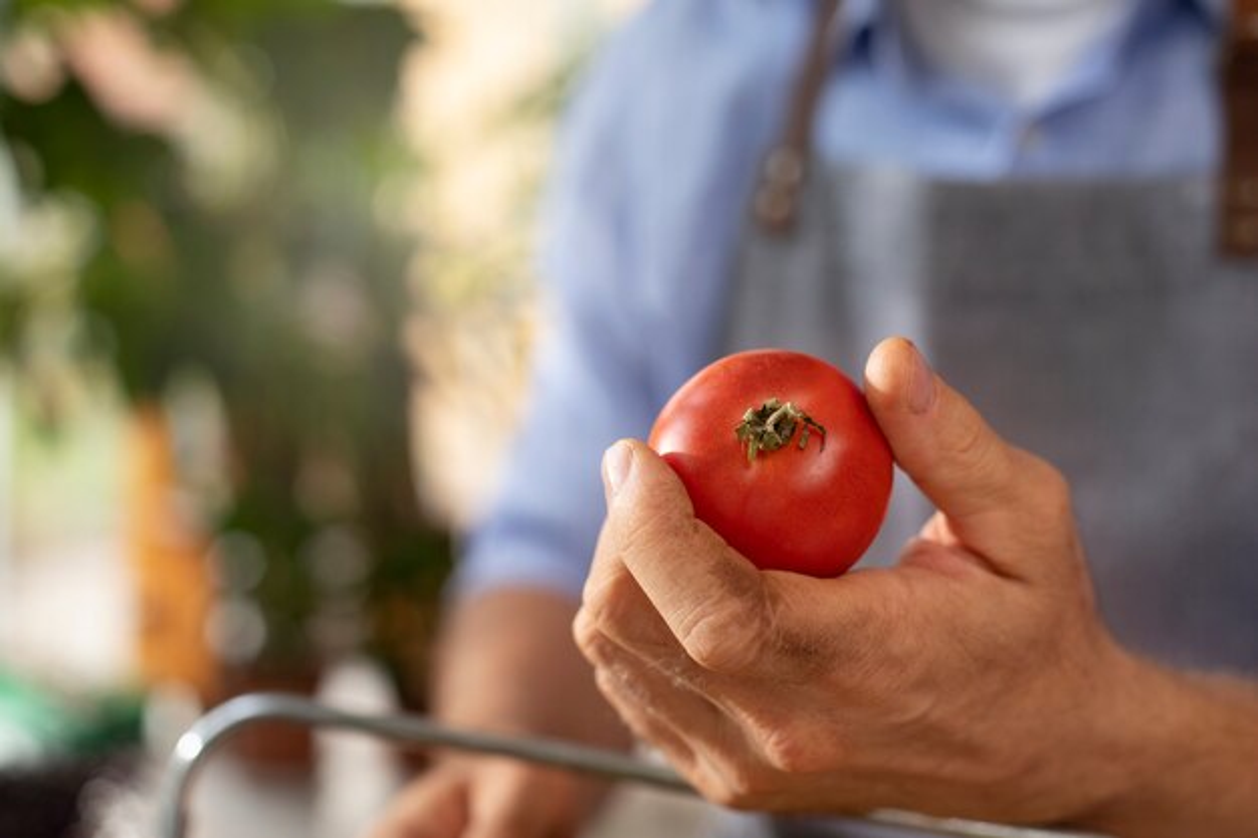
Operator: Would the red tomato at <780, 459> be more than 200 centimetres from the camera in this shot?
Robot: Nope.
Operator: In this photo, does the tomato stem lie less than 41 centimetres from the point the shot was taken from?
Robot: Nope.
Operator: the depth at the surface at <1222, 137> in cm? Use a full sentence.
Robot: The distance from the camera to the surface at <1222, 137> is 100 centimetres.
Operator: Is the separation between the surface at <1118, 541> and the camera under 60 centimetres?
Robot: Nope.
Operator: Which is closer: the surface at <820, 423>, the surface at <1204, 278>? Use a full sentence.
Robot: Of the two, the surface at <820, 423> and the surface at <1204, 278>, the one nearest the camera is the surface at <820, 423>.
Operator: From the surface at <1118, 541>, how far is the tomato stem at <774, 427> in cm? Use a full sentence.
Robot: The estimated distance from the tomato stem at <774, 427> to the surface at <1118, 541> is 35 centimetres.
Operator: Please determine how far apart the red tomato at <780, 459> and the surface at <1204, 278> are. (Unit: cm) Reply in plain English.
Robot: Straight-line distance, the red tomato at <780, 459> to the surface at <1204, 278>: 37 centimetres.
